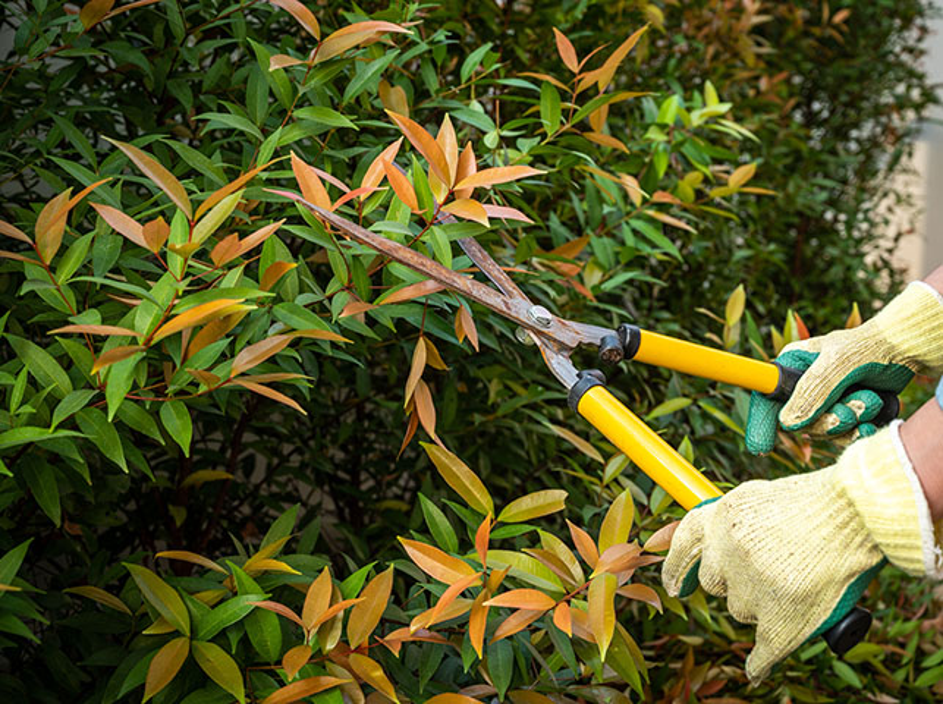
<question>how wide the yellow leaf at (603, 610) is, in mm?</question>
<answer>18 mm.</answer>
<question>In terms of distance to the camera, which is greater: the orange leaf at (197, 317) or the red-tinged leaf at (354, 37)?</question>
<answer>The red-tinged leaf.</answer>
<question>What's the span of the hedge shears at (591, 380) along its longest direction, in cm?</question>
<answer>59 cm.</answer>
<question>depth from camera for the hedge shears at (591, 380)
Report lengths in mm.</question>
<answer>1070 mm.</answer>
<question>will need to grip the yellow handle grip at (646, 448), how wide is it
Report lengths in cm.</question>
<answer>3 cm.</answer>
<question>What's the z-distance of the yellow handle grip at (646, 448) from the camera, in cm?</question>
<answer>102 cm.</answer>
